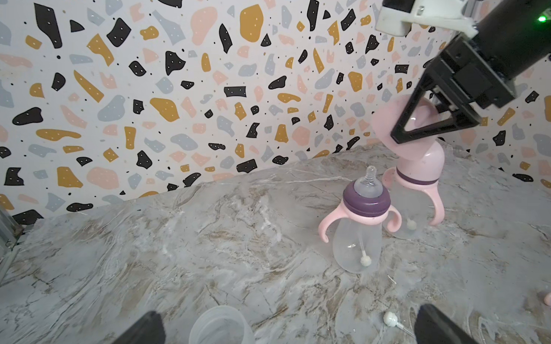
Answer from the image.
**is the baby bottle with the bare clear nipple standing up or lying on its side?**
it's standing upright.

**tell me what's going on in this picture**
a black robot gripper is at the pink top of one of two baby bottles on a marble-look surface, with a colourful speckled wall behind.

**If you measured from the camera, how much farther would pixel (x=142, y=164) be than pixel (x=45, y=96) (cm)? Just the number.**
12.2

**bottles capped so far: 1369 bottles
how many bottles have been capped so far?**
1369 bottles

**what is distance of the white straw weight at (x=390, y=318) to the camera
[cm] Just the number.**
34.1

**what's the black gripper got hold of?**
a pink cover on a baby bottle

